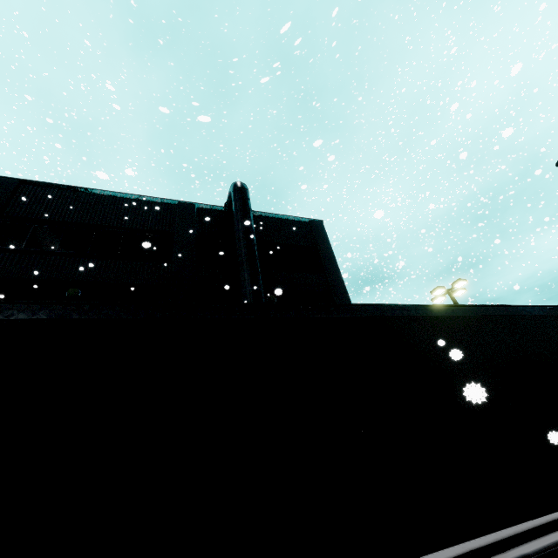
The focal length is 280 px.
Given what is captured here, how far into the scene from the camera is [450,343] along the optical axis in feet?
14.7

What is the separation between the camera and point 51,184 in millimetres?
13492

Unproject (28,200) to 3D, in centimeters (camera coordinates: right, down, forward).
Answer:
(-1149, -358, 1279)

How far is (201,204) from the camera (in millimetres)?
15781

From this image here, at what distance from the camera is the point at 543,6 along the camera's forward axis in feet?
23.0

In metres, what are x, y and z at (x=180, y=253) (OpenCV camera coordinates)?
(-4.72, -1.23, 13.31)

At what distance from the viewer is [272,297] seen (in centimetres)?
1340

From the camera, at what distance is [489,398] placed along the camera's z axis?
403 cm

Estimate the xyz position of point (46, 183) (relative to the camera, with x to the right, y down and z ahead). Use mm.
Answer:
(-11178, -4593, 13422)

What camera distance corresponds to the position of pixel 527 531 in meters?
6.03

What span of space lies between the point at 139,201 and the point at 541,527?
1848cm

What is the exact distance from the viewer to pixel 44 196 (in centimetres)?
1320

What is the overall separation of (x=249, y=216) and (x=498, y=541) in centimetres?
1321

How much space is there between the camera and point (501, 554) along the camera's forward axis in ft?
18.3
